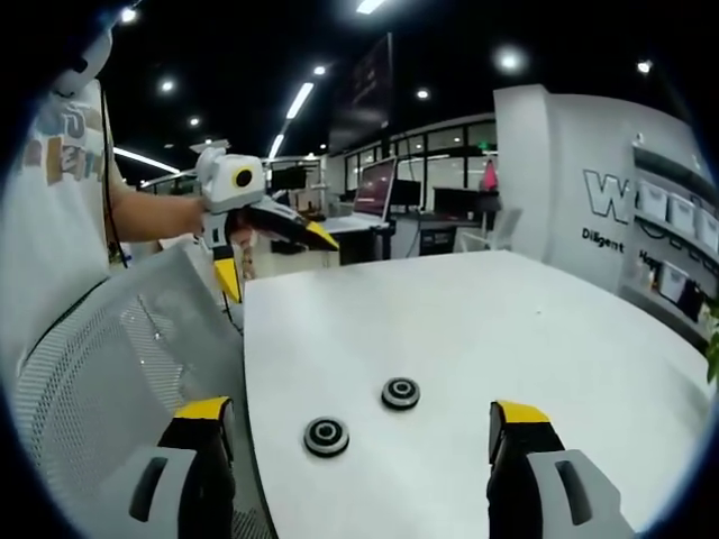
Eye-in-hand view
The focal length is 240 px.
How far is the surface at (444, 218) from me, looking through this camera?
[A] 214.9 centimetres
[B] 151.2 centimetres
A
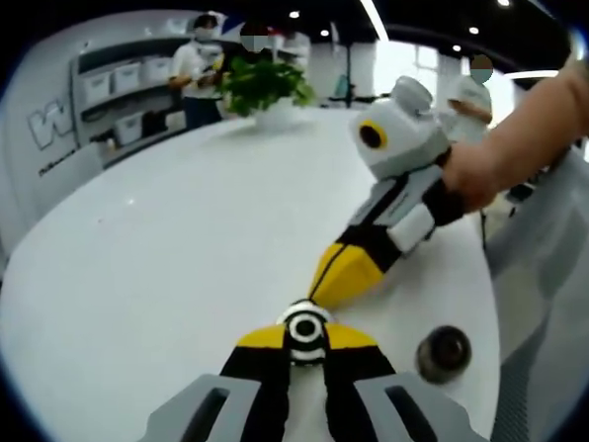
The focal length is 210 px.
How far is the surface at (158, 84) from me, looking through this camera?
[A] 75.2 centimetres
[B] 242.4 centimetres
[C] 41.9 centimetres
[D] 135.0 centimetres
D
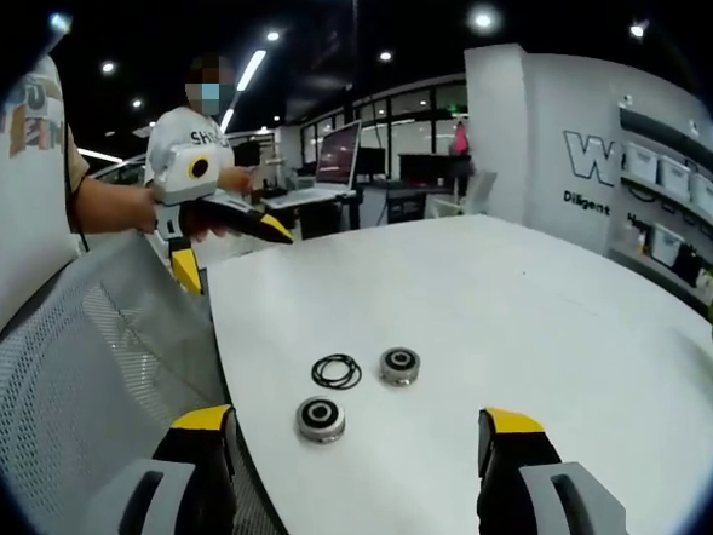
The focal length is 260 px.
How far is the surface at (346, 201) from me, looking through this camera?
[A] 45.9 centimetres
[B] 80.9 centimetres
B
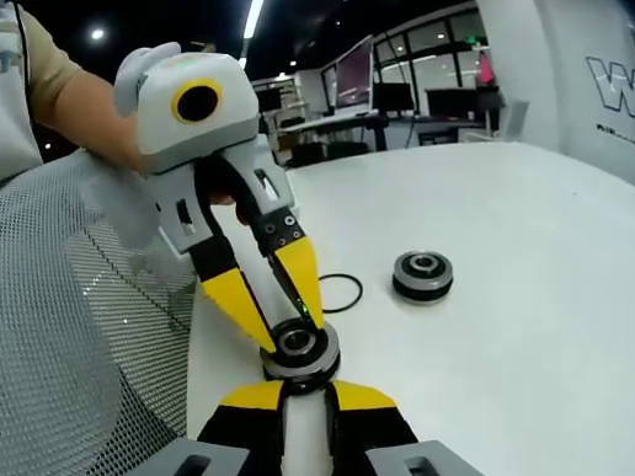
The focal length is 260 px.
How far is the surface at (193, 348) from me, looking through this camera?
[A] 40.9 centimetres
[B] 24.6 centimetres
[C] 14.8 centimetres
C
